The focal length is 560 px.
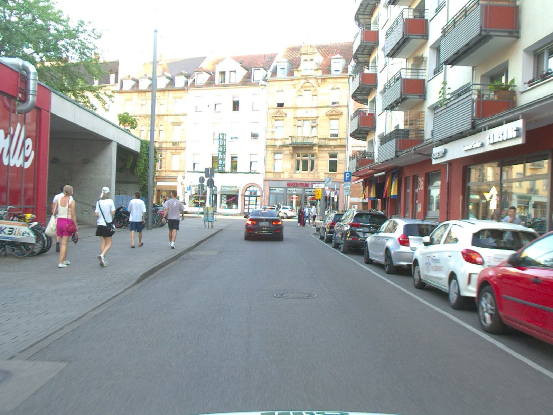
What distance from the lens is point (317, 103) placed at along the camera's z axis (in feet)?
226

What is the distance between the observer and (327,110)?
6834 cm

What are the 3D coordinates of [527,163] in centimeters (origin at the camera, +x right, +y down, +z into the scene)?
(769, -129, 1711)

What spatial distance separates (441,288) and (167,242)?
44.2ft

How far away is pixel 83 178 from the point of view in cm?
2805

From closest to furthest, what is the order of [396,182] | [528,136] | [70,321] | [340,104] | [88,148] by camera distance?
[70,321]
[528,136]
[88,148]
[396,182]
[340,104]

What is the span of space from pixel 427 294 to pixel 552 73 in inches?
331

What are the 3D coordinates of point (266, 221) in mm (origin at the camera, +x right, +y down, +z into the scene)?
(-456, 587, 24800)

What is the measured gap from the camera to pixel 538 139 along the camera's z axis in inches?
635

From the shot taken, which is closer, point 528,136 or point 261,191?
point 528,136

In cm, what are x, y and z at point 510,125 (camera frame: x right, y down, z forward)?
(642, -215, 1532)

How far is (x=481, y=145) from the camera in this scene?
17.1 meters

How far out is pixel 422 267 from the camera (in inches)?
455

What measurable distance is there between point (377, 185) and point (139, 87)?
53.9 metres

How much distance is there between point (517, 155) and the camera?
57.5ft

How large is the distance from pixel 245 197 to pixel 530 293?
66.4m

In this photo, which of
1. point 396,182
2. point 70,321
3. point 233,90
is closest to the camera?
point 70,321

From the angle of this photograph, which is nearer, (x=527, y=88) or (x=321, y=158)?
(x=527, y=88)

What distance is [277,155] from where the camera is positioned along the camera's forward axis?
70986mm

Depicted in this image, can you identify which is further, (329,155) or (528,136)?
(329,155)

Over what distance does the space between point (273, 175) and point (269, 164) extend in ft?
4.72

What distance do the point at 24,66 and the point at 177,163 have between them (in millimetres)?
59578

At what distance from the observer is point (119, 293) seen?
10.0 meters
